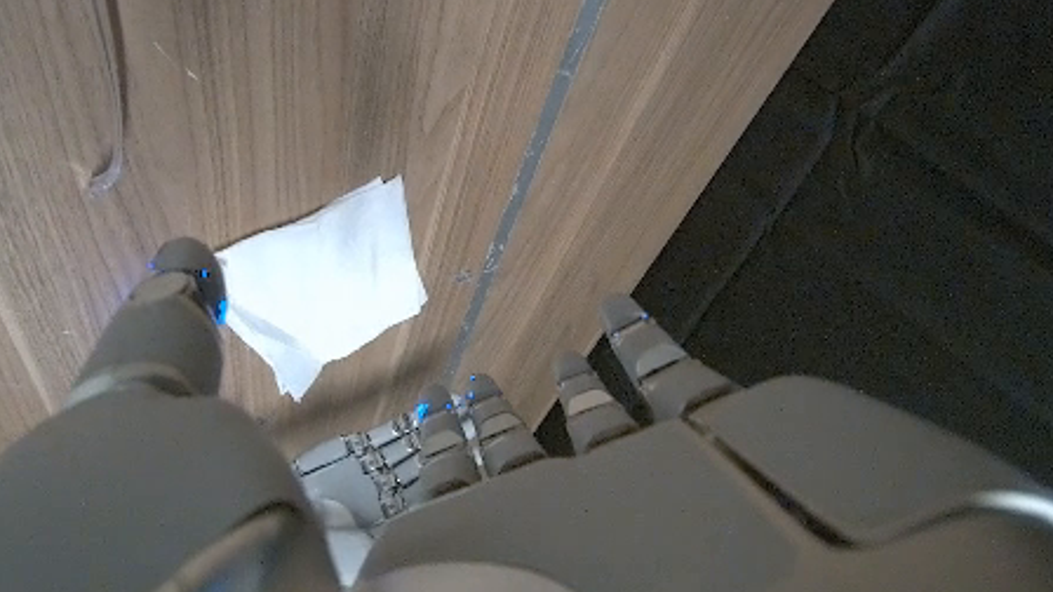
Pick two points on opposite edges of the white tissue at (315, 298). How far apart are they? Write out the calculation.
Physical span ≈ 14.7 cm
Edge pixels: (238, 334), (411, 255)
Span in the image = √((411 − 238)² + (334 − 255)²) = 190 px
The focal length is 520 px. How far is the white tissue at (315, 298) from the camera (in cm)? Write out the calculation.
Depth = focal length × physical span ÷ span in the image = 520 × 14.7 ÷ 190 = 40.2 cm
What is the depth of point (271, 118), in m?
0.301
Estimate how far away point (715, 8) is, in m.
0.398
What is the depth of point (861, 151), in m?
0.417
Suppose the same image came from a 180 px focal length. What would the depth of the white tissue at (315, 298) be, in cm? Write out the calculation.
Depth = focal length × physical span ÷ span in the image = 180 × 14.7 ÷ 190 = 13.9 cm
